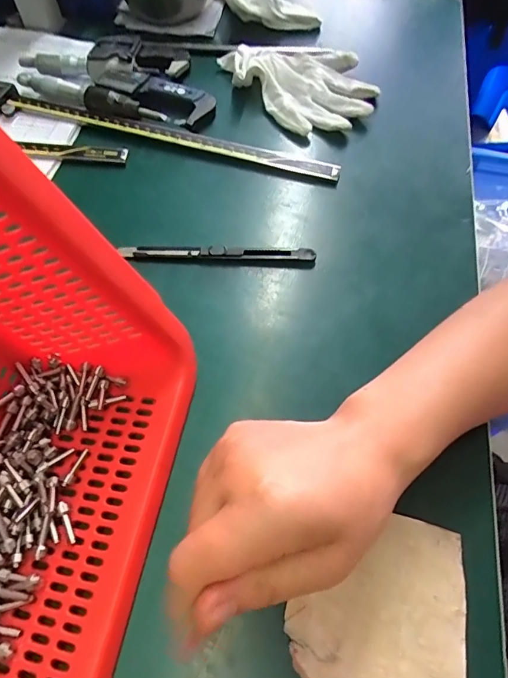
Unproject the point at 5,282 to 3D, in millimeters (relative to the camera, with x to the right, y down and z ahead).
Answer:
(-125, -29, 226)

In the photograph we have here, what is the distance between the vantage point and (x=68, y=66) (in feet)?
1.37

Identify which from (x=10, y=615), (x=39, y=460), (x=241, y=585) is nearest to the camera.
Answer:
(x=241, y=585)

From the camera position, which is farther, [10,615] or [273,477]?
[10,615]

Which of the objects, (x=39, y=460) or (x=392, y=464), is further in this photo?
(x=39, y=460)

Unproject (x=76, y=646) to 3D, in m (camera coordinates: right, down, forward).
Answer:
(-0.085, 0.148, 0.219)

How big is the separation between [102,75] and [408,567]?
1.506ft

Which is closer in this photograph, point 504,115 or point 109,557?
point 109,557

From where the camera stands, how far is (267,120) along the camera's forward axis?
0.41m

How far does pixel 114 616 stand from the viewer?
0.23 m

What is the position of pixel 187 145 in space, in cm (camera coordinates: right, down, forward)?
(-5.8, -16.8, 38.8)

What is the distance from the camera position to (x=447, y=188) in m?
0.37

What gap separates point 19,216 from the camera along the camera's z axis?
0.19 m

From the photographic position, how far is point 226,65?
431 millimetres

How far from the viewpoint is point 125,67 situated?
0.41 metres

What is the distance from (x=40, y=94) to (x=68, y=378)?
291 millimetres

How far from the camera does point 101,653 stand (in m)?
0.22

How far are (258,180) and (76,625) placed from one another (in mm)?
333

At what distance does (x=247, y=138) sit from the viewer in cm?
42.6

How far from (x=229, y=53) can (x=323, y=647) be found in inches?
18.50

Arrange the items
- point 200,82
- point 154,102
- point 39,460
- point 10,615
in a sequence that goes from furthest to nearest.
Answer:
1. point 200,82
2. point 154,102
3. point 39,460
4. point 10,615

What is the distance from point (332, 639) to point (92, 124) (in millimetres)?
428

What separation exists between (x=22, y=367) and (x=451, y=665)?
0.926 feet
